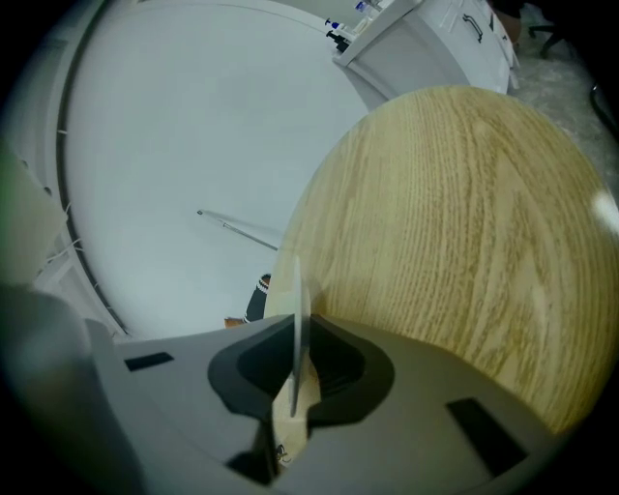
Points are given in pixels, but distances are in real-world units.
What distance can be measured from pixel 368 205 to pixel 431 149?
79 mm

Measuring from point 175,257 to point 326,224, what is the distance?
3.716ft

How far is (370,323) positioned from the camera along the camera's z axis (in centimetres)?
10.1

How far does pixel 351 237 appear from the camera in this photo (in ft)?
0.504

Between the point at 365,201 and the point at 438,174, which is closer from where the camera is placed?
the point at 438,174

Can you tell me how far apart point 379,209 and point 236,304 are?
1.365 metres

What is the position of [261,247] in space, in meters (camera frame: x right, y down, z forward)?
(-0.300, 0.022, 0.899)

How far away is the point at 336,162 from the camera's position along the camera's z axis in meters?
0.269

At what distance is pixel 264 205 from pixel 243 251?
1.126 ft

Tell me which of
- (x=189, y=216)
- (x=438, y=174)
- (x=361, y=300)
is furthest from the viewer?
(x=189, y=216)

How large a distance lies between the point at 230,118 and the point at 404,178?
0.783m

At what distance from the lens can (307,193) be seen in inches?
15.97

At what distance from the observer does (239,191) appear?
69.1cm

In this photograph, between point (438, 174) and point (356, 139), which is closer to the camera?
point (438, 174)

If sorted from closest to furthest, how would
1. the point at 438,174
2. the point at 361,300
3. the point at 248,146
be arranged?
the point at 438,174, the point at 361,300, the point at 248,146

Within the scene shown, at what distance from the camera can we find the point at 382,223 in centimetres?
11.9

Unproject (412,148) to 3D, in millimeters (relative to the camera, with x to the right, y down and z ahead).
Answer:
(94, -88, 102)

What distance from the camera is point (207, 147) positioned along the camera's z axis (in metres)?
0.538

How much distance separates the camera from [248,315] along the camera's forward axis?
3.934ft

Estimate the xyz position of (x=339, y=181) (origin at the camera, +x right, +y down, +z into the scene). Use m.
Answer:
(0.051, -0.104, 0.227)

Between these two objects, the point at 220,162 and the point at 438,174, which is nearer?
the point at 438,174

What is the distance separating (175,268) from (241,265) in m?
0.534

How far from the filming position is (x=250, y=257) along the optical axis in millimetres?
924
